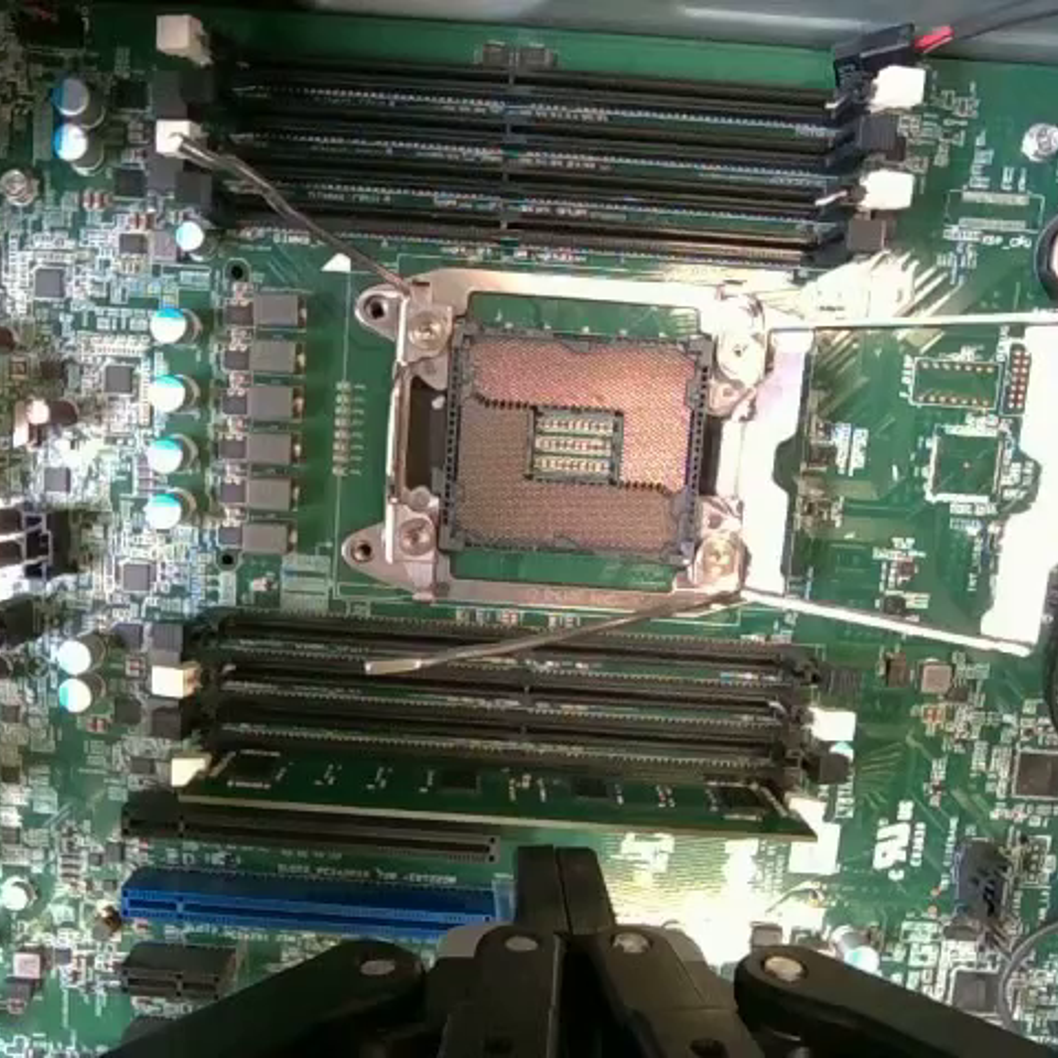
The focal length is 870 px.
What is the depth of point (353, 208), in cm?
19.3
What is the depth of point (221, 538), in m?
0.20
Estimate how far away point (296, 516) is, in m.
0.20
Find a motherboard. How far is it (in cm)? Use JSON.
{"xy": [763, 347], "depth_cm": 19.5}
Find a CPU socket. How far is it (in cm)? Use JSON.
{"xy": [618, 450], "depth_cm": 20.2}
